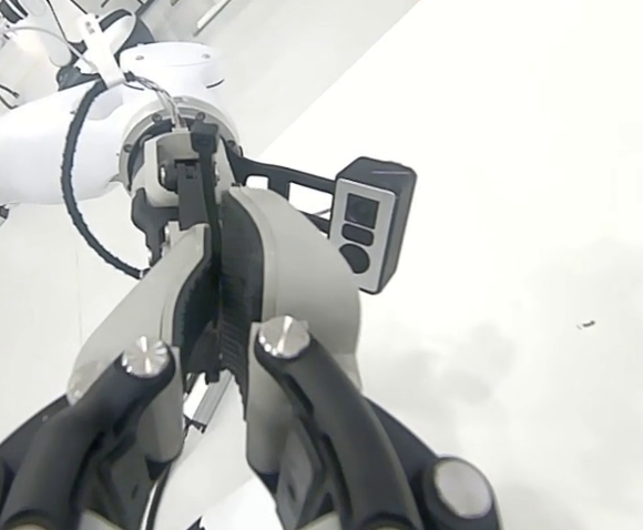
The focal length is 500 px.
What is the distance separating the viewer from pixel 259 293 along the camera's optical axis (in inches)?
4.09

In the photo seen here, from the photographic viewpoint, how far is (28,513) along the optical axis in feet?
0.199

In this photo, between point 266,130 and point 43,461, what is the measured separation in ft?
6.470

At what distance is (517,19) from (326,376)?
0.652 meters

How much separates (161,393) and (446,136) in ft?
1.845

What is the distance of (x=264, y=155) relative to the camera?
751 millimetres

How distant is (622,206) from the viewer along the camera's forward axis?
0.472m

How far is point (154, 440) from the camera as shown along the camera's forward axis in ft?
0.279

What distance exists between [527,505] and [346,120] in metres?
0.477

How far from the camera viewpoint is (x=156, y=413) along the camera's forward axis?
0.272 feet

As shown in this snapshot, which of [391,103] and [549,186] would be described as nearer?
[549,186]

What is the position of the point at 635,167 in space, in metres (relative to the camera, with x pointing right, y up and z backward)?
(0.255, 0.087, -0.479)

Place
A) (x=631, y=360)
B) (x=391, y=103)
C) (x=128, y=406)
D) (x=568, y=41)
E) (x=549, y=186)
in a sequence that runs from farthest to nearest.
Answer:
(x=391, y=103)
(x=568, y=41)
(x=549, y=186)
(x=631, y=360)
(x=128, y=406)

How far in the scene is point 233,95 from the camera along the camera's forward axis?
2195mm

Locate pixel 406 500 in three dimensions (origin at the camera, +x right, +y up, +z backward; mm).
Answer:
(10, -31, -73)

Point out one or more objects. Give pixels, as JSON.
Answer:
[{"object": "zip tie", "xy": [214, 218]}]

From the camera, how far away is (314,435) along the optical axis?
81mm
